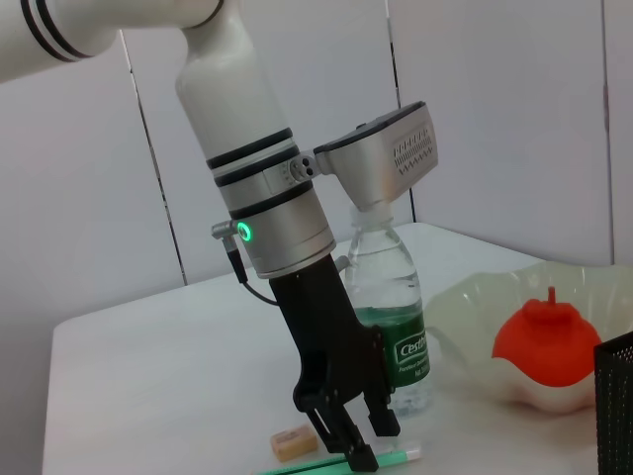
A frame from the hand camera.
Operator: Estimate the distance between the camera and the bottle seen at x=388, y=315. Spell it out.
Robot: Four hundred fifty-nine millimetres.
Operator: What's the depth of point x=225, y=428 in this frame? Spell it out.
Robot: Five hundred fourteen millimetres.
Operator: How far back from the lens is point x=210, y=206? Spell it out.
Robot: Nine hundred nineteen millimetres.
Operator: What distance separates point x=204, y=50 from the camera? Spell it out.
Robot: Three hundred forty-nine millimetres.
